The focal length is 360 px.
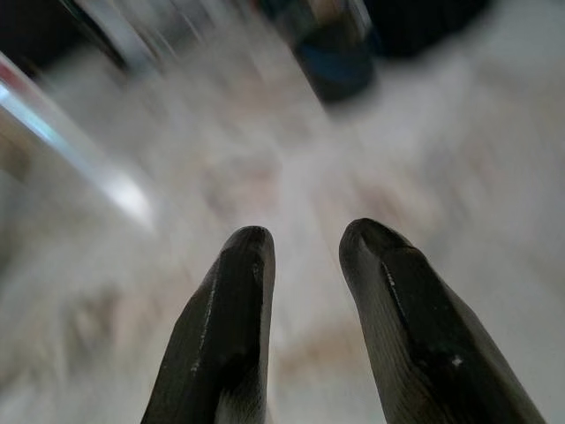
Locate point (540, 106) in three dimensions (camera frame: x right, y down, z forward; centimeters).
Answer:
(66.2, -27.7, 91.8)

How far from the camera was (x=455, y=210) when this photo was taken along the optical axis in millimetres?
859

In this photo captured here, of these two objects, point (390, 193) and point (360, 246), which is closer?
point (360, 246)

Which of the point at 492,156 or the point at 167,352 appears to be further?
the point at 492,156

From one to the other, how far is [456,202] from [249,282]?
2.971 feet

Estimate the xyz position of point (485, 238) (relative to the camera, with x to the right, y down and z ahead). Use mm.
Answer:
(463, 59, 822)

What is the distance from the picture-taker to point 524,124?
2.975 ft

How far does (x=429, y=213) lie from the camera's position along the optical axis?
2.879 ft

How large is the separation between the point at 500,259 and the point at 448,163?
0.892 ft

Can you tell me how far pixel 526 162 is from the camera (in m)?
0.856

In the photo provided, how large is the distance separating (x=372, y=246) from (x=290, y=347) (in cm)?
83.5

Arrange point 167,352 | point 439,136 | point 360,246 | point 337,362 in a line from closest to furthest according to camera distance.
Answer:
point 167,352
point 360,246
point 337,362
point 439,136

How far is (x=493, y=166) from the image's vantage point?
0.881 m

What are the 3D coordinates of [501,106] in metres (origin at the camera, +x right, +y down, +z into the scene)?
(0.596, -0.293, 0.974)

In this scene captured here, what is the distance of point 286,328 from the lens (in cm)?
88.3

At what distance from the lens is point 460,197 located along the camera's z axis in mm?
870

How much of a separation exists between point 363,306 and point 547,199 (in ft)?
3.073

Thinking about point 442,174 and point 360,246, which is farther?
point 442,174

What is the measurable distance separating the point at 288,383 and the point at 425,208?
53.1 centimetres

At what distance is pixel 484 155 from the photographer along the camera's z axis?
90.5 cm

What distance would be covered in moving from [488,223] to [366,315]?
2.866ft

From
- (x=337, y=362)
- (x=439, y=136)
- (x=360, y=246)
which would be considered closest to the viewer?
(x=360, y=246)

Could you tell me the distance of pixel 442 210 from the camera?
869 millimetres
